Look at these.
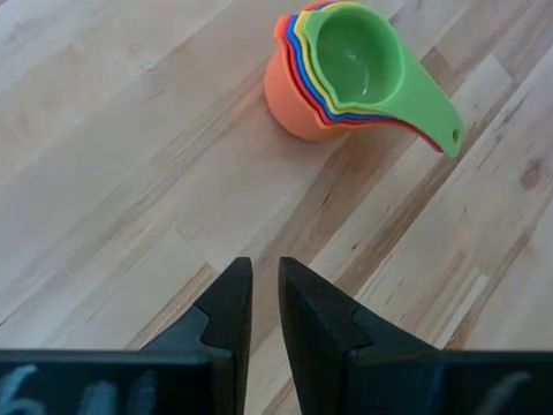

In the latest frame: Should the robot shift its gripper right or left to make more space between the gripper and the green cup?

left

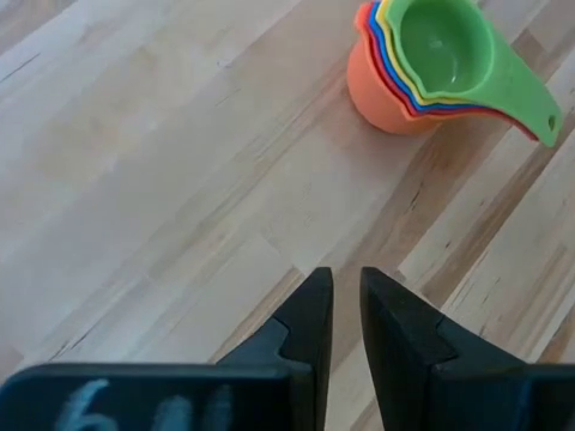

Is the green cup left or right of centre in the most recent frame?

right

